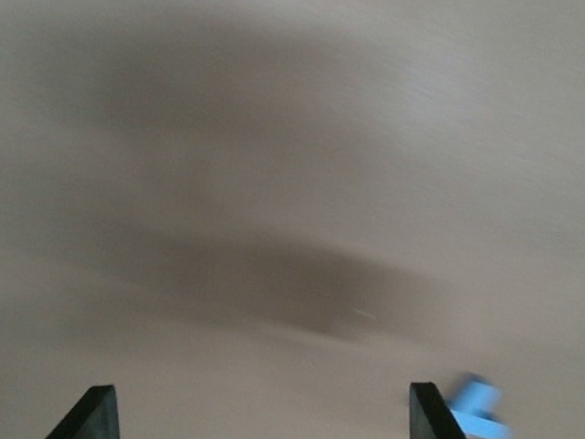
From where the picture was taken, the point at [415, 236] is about 193 millimetres away.
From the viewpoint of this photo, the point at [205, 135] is 183 millimetres away.
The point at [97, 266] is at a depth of 199 millimetres.
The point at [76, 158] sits 186 millimetres from the camera.
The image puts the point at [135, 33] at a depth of 173 millimetres.
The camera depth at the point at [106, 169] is 188 millimetres.
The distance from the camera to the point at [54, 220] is 193 millimetres.
